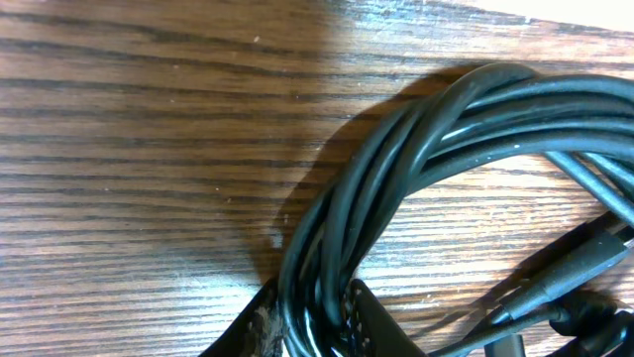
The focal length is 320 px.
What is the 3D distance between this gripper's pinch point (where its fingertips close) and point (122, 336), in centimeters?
6.0

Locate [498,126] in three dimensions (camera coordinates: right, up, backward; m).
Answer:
(0.041, 0.012, -0.073)

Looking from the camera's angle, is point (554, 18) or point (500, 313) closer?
point (554, 18)

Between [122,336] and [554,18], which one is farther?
[122,336]

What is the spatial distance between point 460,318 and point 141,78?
12.1cm

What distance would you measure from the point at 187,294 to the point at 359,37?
0.082 meters

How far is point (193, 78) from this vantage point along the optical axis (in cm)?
6.7

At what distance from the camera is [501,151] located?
74 mm

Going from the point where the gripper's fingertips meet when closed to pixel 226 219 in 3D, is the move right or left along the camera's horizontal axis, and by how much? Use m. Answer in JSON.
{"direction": "left", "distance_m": 0.023}

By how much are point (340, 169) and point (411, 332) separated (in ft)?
0.233

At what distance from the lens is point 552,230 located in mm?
99

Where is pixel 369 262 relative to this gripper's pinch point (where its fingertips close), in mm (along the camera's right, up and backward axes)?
(16, 9, 0)

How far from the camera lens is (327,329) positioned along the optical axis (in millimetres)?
91

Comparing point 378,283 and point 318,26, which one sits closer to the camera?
point 318,26

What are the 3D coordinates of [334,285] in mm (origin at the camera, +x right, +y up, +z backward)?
(4, -27, -82)

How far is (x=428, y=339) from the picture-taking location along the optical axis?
0.117m

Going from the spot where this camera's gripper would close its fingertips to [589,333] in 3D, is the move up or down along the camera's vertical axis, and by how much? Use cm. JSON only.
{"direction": "down", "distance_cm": 1.8}

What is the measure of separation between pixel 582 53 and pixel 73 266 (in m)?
0.137

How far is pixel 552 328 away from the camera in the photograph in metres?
0.120

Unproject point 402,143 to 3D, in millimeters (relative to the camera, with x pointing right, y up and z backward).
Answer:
(19, 8, -71)

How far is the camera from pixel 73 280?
85mm

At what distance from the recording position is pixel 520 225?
3.81 inches

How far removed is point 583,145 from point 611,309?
0.071 metres

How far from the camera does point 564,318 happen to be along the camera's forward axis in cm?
10.7

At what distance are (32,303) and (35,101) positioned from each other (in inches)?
2.30
